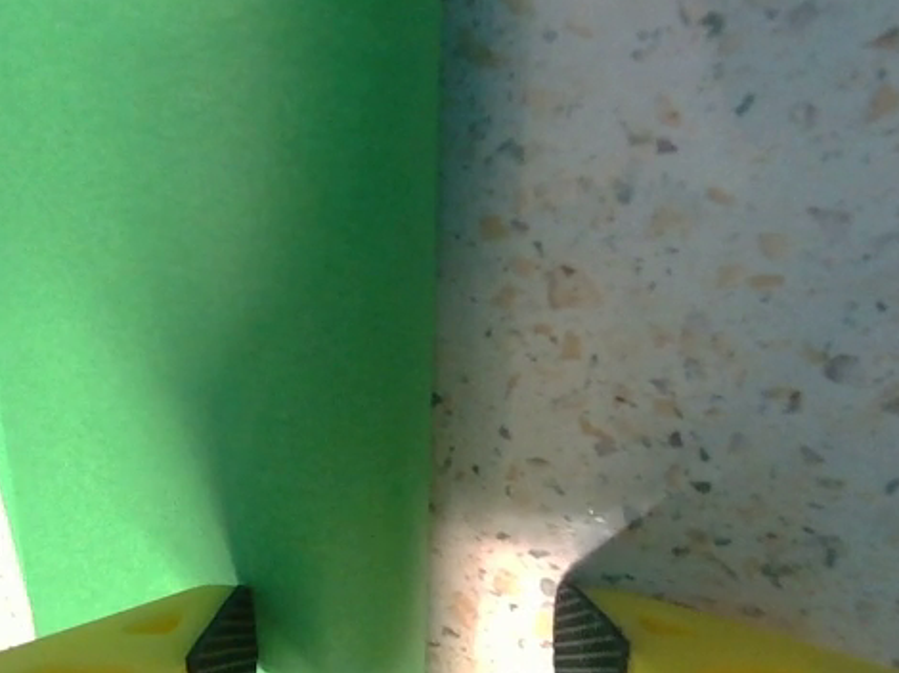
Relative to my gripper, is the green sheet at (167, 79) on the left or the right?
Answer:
Left.
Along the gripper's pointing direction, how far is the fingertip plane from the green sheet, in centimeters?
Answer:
2.2 centimeters.
